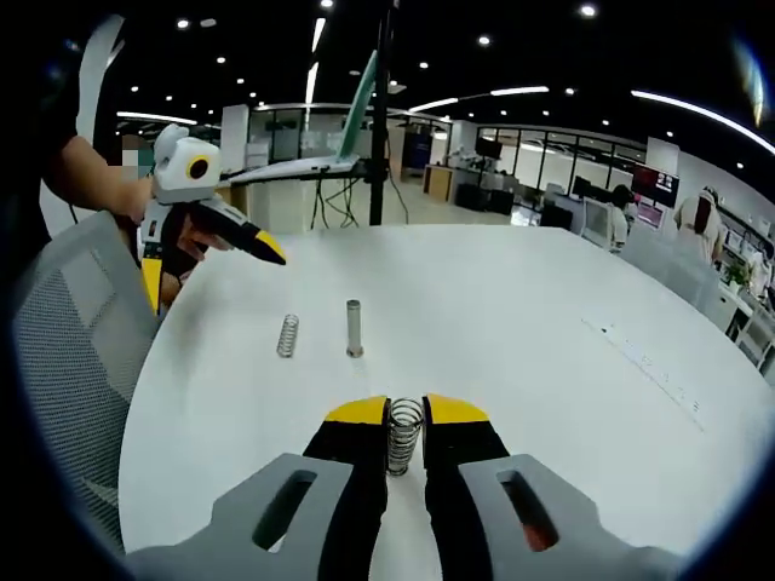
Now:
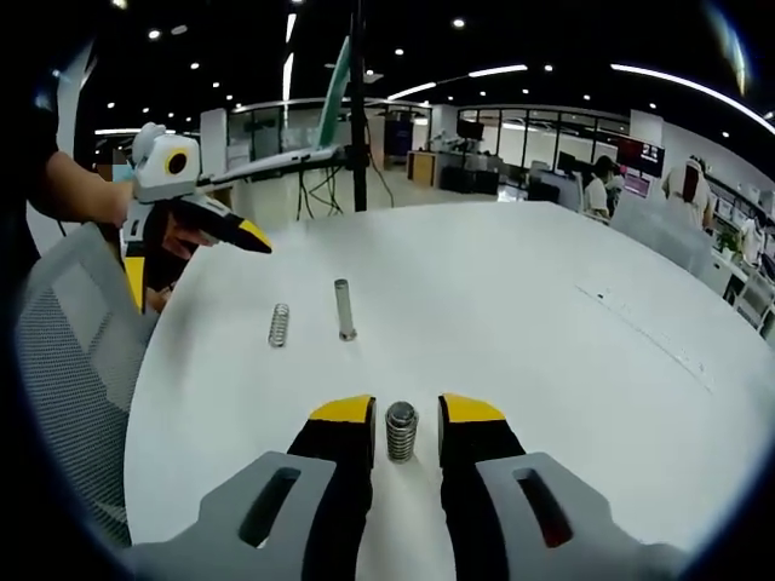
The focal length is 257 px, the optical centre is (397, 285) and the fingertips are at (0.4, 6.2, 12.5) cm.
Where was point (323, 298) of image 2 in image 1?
[334, 311]
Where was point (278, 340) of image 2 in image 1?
[286, 351]
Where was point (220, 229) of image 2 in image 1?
[236, 236]
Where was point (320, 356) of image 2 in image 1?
[326, 370]
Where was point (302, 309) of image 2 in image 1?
[311, 321]
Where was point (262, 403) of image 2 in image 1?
[267, 411]
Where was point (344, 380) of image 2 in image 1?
[349, 395]
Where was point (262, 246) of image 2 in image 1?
[276, 257]
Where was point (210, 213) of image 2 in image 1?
[227, 220]
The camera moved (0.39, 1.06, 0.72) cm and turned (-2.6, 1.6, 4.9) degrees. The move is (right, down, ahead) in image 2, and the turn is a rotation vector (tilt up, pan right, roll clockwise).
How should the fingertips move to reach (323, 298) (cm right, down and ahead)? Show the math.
In image 1: (334, 311)
Lens distortion: small
With the camera's turn undone = (334, 311) rotated by (2.6, -1.6, -4.9) degrees = (329, 305)
Parallax in y = 305 − 298 = 7 px, too small to triangulate
Depth by eye ≈ 28.5 cm
Right of the camera ≈ -8.5 cm
Down from the camera ≈ 1.5 cm
Offset = (right, down, depth) − fingertips = (-8.5, 1.5, 28.5) − (0.4, 6.2, 12.5) = (-8.9, -4.7, 16.0) cm
Is that point where the fingertips would close? no
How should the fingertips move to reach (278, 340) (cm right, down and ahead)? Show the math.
In image 1: (286, 351)
Lens distortion: small
With the camera's turn undone = (286, 351) rotated by (2.6, -1.6, -4.9) degrees = (284, 349)
Parallax in y = 349 − 340 = 9 px, too small to triangulate
Depth by eye ≈ 21.7 cm
Right of the camera ≈ -11.1 cm
Down from the camera ≈ 5.2 cm
Offset = (right, down, depth) − fingertips = (-11.1, 5.2, 21.7) − (0.4, 6.2, 12.5) = (-11.5, -1.0, 9.2) cm
Is that point where the fingertips would close? no
